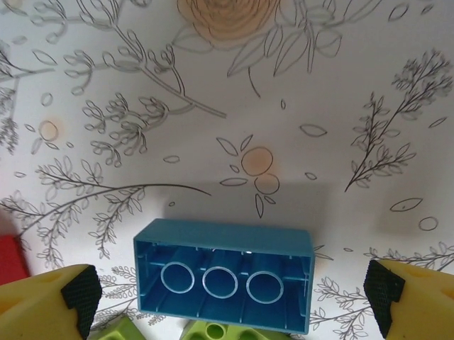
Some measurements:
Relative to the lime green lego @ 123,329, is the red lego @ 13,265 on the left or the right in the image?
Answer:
left
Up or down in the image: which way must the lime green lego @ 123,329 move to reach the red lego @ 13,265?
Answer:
up
